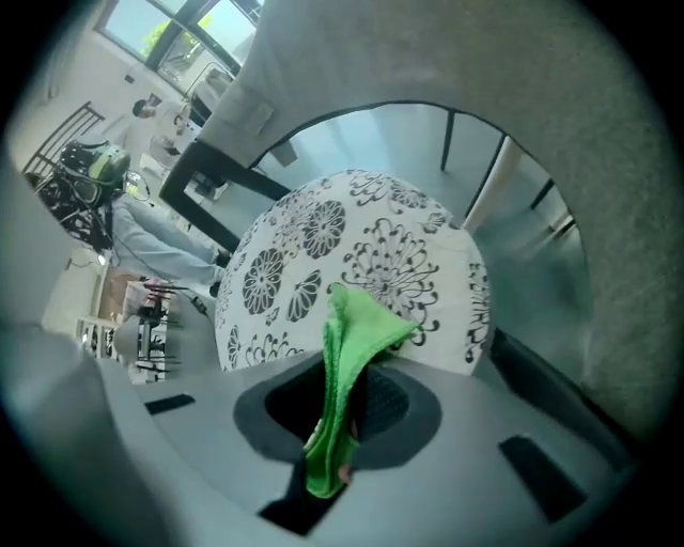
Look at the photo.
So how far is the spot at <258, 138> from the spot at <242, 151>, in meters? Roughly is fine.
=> 0.04 m
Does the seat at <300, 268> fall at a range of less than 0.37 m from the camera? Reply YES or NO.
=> YES
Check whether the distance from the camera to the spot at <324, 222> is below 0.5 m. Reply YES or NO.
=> YES
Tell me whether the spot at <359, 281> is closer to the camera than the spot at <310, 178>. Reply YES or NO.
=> YES
